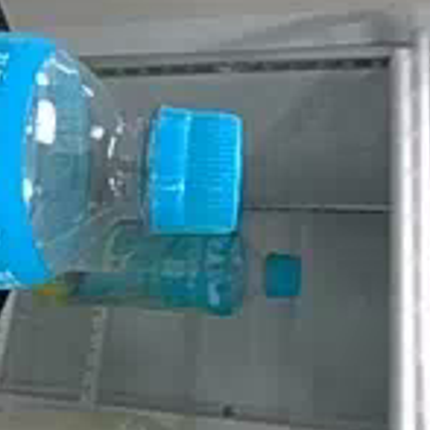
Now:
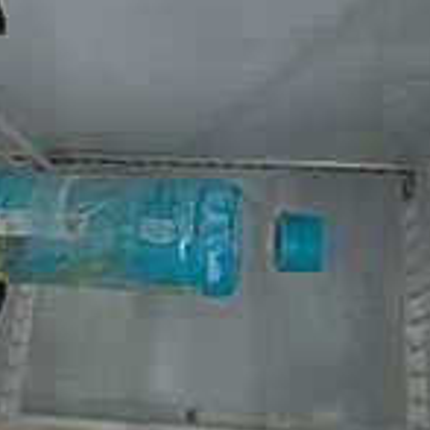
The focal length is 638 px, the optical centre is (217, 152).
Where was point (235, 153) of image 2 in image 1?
[256, 200]
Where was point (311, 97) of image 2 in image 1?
[296, 162]
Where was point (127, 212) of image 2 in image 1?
[153, 255]
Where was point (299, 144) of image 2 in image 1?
[303, 193]
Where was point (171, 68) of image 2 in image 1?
hidden
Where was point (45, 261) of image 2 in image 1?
[99, 289]
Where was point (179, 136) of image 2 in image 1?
hidden
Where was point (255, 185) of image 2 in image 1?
[278, 224]
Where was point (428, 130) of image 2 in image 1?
hidden
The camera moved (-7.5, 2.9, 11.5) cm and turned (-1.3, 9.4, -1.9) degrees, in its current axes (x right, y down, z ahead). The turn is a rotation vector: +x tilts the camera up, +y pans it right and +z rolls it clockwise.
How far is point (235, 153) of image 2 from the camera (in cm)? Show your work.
In image 1: (256, 200)
Lens distortion: small
Corrected for the turn = (256, 200) rotated by (1.3, -9.4, 1.9) degrees = (150, 185)
Shift in x = 150 − 235 = -85 px
Pixels from centre = 150 − 217 = -67 px
Depth = (focal length × move right − pixels from centre × move ahead) ÷ shift = (638 × (-7.5) − (-67) × 11.5) ÷ (-85) = (-4785 − (-770.5)) ÷ (-85) = -4014.5 ÷ (-85) = 47.2 cm
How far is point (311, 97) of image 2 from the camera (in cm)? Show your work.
In image 1: (296, 162)
Lens distortion: small
Corrected for the turn = (296, 162) rotated by (1.3, -9.4, 1.9) degrees = (191, 148)
Shift in x = 191 − 311 = -120 px
Pixels from centre = 191 − 217 = -26 px
Depth = (focal length × move right − pixels from centre × move ahead) ÷ shift = (638 × (-7.5) − (-26) × 11.5) ÷ (-120) = (-4785 − (-299)) ÷ (-120) = -4486 ÷ (-120) = 37.4 cm
